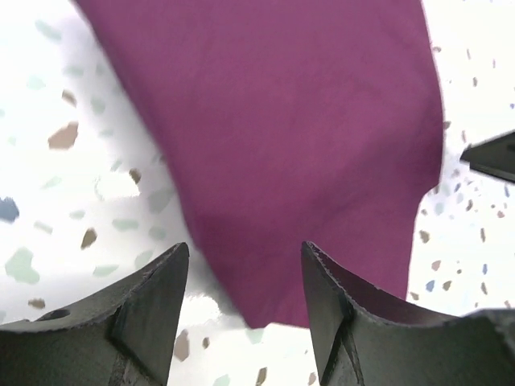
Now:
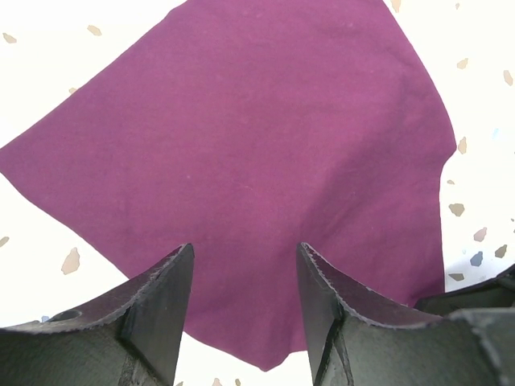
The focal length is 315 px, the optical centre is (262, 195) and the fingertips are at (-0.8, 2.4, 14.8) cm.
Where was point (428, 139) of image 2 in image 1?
[425, 162]
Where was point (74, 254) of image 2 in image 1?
[72, 129]
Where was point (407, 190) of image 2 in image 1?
[397, 202]
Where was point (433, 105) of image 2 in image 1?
[437, 135]
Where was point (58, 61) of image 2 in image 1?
out of view
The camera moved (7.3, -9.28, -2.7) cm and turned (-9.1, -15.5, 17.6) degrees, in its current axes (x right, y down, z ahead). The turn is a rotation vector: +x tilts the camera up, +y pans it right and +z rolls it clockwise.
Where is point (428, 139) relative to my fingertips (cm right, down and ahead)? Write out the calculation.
Same point in image 1: (425, 162)
Lens distortion: small
Corrected for the turn = (425, 162) rotated by (9.1, 15.5, -17.6) degrees = (532, 21)
Shift in y = 21 − 139 = -118 px
Pixels from centre = 21 − 195 = -174 px
Depth = (focal length × move down − pixels from centre × move ahead) ÷ shift = (315 × (-9.28) − (-174) × (-2.7)) ÷ (-118) = (-2923.2 − 469.8) ÷ (-118) = -3393 ÷ (-118) = 28.8 cm
Right of the camera ≈ 15.4 cm
Down from the camera ≈ -5.2 cm
From the fingertips = (right, down, depth) − fingertips = (15.4, -5.2, 28.8) − (-0.8, 2.4, 14.8) = (16.2, -7.6, 14.0) cm
Would closing now pinch that exact spot? no
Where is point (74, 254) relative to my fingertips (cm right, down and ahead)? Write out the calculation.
Same point in image 1: (72, 129)
Lens distortion: small
Corrected for the turn = (72, 129) rotated by (9.1, 15.5, -17.6) degrees = (153, 131)
Shift in y = 131 − 254 = -123 px
Pixels from centre = 131 − 195 = -64 px
Depth = (focal length × move down − pixels from centre × move ahead) ÷ shift = (315 × (-9.28) − (-64) × (-2.7)) ÷ (-123) = (-2923.2 − 172.8) ÷ (-123) = -3096 ÷ (-123) = 25.2 cm
Right of the camera ≈ -15.3 cm
Down from the camera ≈ 4.8 cm
From the fingertips = (right, down, depth) − fingertips = (-15.3, 4.8, 25.2) − (-0.8, 2.4, 14.8) = (-14.5, 2.4, 10.4) cm
Would closing now pinch that exact spot? no
